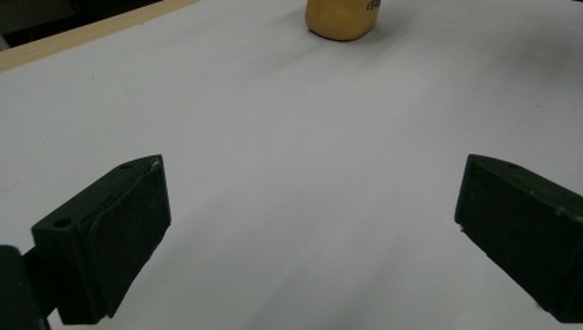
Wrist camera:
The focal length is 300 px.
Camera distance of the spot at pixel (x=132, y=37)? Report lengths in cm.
30.3 centimetres
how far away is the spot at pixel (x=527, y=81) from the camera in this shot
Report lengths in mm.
260 millimetres
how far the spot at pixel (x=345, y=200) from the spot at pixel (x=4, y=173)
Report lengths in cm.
20.5 centimetres
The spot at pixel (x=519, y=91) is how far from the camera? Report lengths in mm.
250 millimetres
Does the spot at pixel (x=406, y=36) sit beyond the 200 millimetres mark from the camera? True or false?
true
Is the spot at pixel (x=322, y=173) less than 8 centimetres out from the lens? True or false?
false
